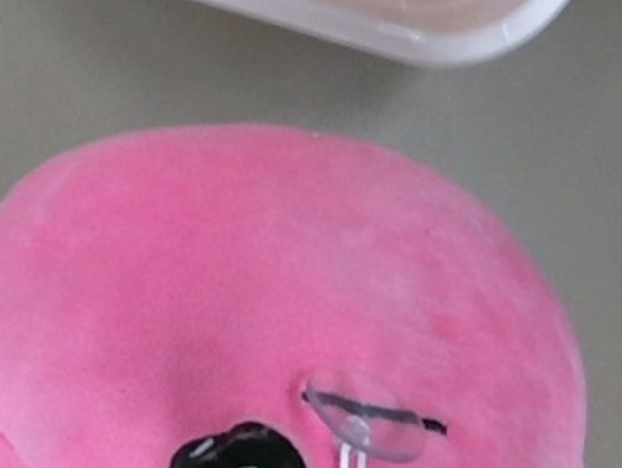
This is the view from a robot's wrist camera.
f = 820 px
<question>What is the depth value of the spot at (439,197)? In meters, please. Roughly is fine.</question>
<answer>I'd say 0.26 m.</answer>
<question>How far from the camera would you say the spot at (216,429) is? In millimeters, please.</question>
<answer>The depth is 258 mm.</answer>
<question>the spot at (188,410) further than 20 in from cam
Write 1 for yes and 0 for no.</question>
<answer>0</answer>
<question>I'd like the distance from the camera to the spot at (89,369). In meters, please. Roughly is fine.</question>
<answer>The camera is 0.27 m from the spot at (89,369).</answer>
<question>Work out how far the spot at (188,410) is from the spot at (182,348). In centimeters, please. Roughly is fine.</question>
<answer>About 2 cm, straight-line.</answer>
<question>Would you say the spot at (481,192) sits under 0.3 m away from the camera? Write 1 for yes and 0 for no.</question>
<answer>0</answer>
